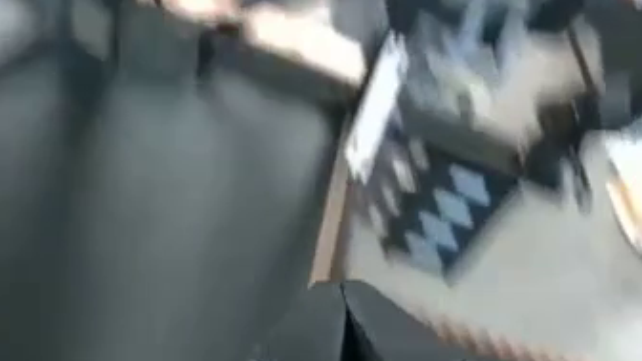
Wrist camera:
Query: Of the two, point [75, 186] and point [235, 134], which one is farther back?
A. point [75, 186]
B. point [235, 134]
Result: B
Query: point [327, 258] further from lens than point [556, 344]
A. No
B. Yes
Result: A
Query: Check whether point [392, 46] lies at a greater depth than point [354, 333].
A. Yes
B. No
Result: A
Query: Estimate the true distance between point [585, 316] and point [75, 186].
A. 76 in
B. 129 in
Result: A
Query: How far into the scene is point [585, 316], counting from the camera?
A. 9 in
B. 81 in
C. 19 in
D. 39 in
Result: B
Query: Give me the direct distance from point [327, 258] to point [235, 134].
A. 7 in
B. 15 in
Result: A
